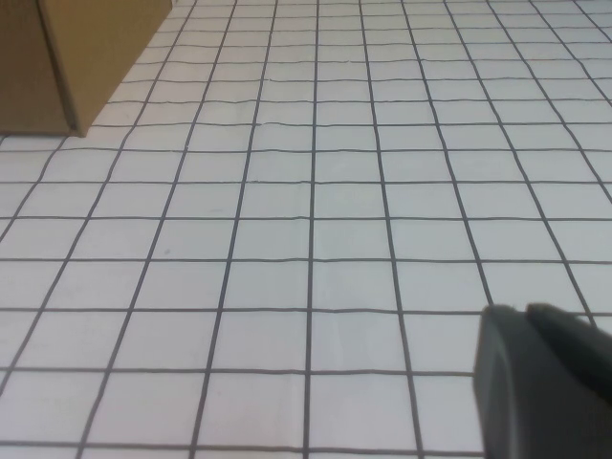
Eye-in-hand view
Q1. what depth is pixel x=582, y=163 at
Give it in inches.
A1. About 15.7 inches from the camera.

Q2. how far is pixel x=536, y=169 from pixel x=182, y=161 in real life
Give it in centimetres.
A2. About 24.7 centimetres, straight-line.

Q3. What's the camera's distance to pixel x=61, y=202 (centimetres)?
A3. Around 38.3 centimetres.

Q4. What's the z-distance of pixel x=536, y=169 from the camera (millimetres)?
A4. It's 395 millimetres away.

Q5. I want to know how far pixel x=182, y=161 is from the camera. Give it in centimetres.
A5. About 41.7 centimetres from the camera.

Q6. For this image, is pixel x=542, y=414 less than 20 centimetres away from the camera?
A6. yes

